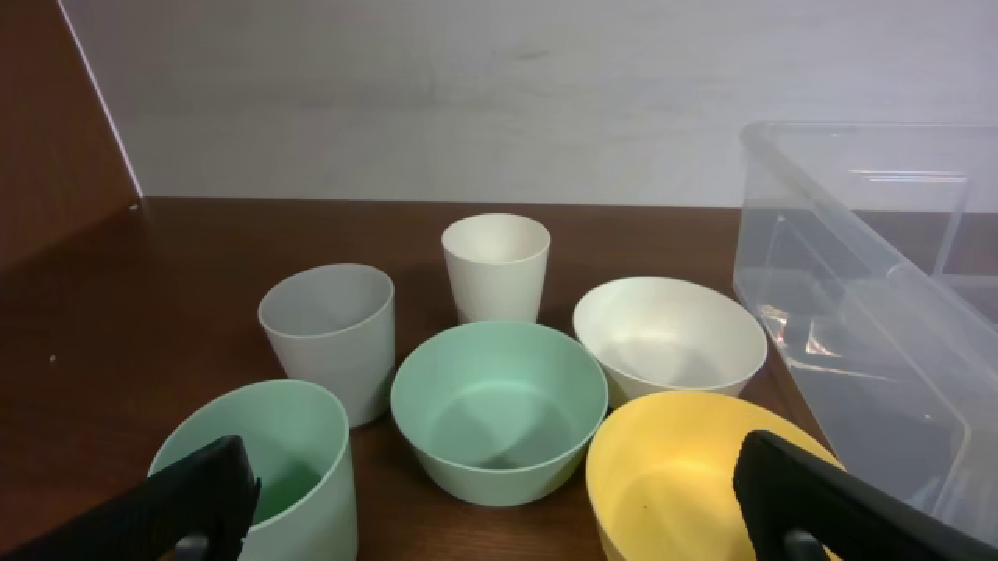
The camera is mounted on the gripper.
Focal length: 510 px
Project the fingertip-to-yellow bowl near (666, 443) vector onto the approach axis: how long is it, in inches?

5.5 inches from the fingertips.

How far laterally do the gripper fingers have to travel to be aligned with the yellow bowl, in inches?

3.6 inches right or so.

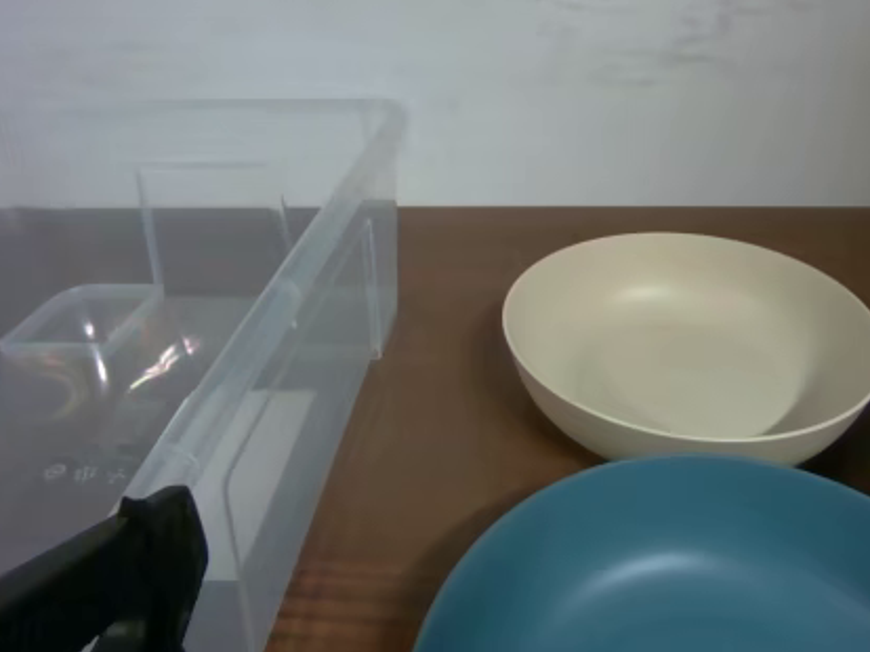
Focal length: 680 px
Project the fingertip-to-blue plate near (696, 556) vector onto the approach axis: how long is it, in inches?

5.2 inches from the fingertips.

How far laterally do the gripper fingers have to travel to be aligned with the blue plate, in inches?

2.6 inches right or so.

